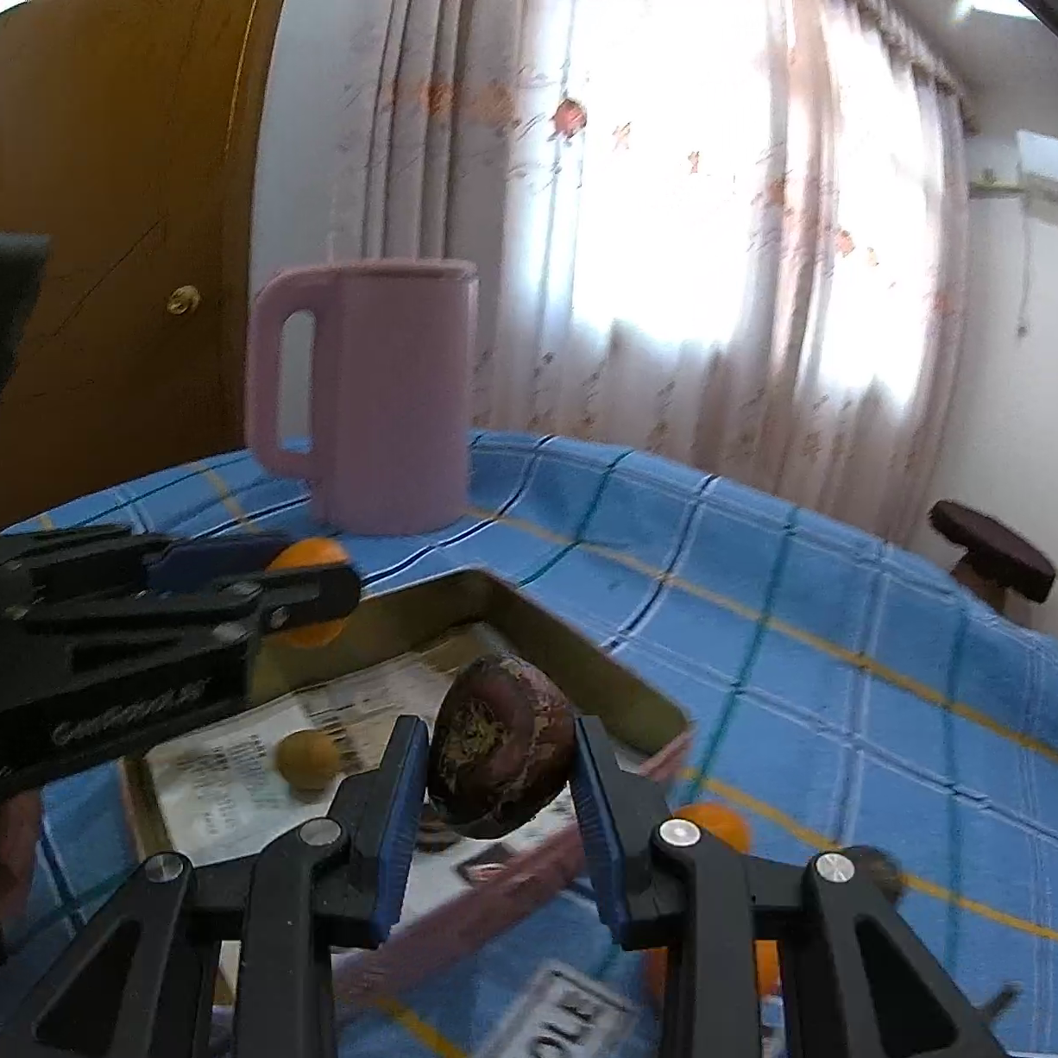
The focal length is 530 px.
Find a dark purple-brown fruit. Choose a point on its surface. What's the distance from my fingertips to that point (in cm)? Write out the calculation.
Where the fingertips would meet: pixel (497, 740), depth ≈ 12.9 cm
Dark purple-brown fruit: pixel (504, 726), depth ≈ 10.8 cm
Forward = object depth − fingertip depth = 10.8 − 12.9 = -2.1 cm
Right of the fingertips ≈ 0.1 cm
Down from the fingertips ≈ -0.9 cm
Distance = √(forward² + right² + down²) = √((-2.1)² + 0.1² + (-0.9)²) = 2.3 cm
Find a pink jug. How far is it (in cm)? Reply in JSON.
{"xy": [384, 465], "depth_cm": 39.0}
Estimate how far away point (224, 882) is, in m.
0.068
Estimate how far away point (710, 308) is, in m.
1.098
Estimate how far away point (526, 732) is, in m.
0.105
